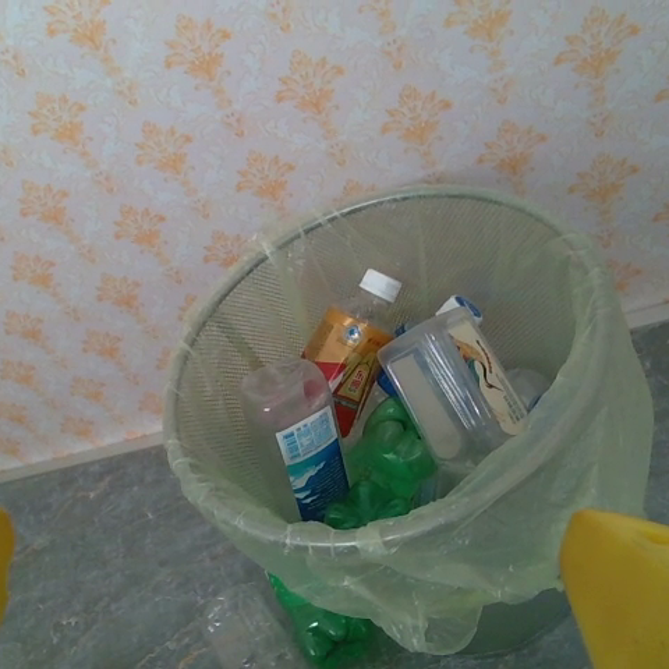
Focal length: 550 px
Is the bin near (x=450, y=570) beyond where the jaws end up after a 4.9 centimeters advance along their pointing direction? yes
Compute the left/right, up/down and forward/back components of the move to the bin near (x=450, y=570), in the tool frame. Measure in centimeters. Shift 6.5 centimeters to the right, 11.0 centimeters down and 8.5 centimeters forward.
